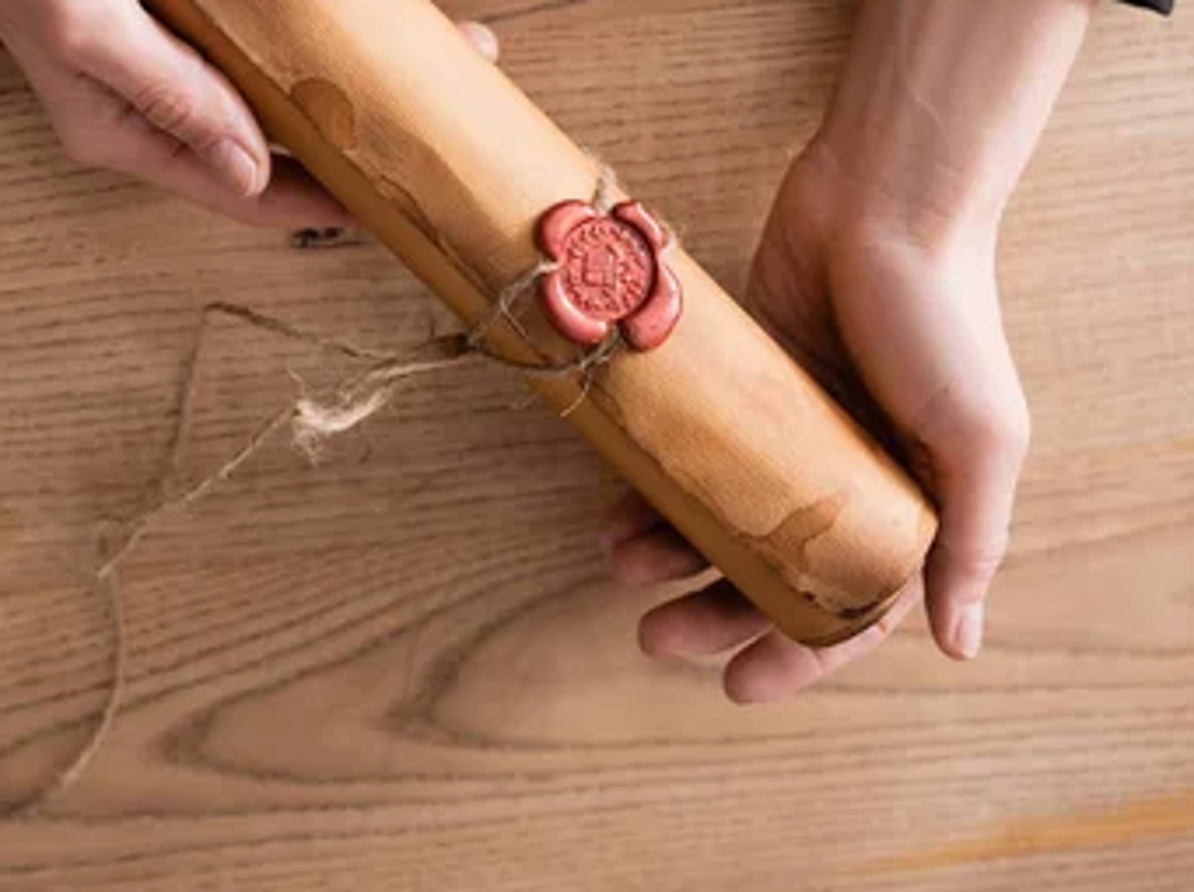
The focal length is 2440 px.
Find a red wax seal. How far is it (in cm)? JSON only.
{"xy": [607, 274], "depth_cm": 54.9}
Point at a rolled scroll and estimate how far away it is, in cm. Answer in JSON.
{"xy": [530, 218], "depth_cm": 54.8}
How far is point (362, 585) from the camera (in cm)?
64.8
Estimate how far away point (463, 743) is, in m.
0.65
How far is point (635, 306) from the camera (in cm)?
54.9
